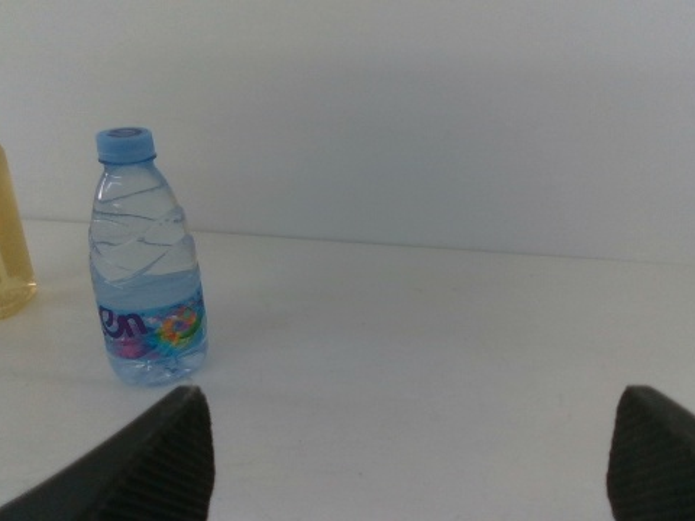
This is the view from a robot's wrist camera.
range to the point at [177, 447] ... 10 cm.
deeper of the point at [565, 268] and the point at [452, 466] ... The point at [565, 268].
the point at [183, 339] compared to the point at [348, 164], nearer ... The point at [183, 339].
